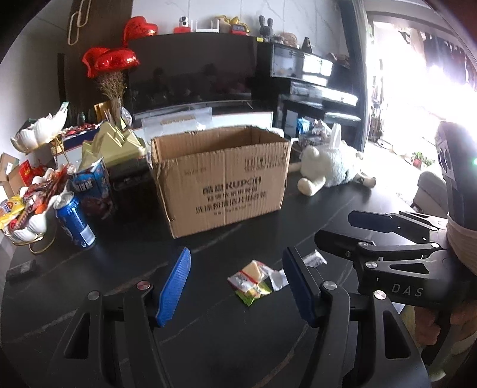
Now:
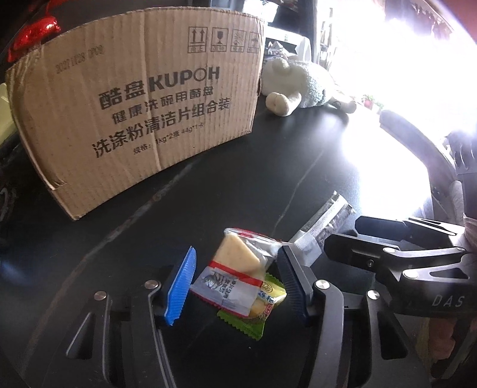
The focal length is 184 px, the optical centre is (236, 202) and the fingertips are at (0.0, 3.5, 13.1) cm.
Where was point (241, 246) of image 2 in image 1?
[255, 268]
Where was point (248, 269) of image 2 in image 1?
[254, 277]
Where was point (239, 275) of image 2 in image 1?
[250, 278]
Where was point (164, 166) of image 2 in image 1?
[227, 223]
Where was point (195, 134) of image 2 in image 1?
[246, 209]
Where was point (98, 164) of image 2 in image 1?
[195, 216]
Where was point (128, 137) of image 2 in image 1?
[212, 207]
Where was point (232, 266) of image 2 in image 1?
[248, 274]
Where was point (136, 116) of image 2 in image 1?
[218, 199]
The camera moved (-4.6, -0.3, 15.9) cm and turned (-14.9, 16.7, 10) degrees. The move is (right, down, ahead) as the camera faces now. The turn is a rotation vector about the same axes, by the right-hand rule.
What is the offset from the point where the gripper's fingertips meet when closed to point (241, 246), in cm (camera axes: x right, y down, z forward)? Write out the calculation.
Match in image 1: (255, 268)
Lens distortion: too large to triangulate
Estimated depth ≈ 12.3 cm
Right of the camera = (x - centre x) * depth / focal length = (241 - 236) * 12.3 / 184 = 0.3 cm
Down from the camera = (y - centre y) * depth / focal length = (246 - 202) * 12.3 / 184 = 2.9 cm
Offset = (right, down, depth) - fingertips = (0.3, 2.9, 12.3) - (0.0, 3.5, 13.1) = (0.3, -0.6, -0.8) cm
Between the fingers? yes
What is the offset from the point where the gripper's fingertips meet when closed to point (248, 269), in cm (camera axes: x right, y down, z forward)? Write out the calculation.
Match in image 1: (254, 277)
Lens distortion: too large to triangulate
Estimated depth ≈ 11.3 cm
Right of the camera ≈ 0.8 cm
Down from the camera ≈ 4.3 cm
Offset = (right, down, depth) - fingertips = (0.8, 4.3, 11.3) - (0.0, 3.5, 13.1) = (0.8, 0.8, -1.8) cm
Between the fingers? yes
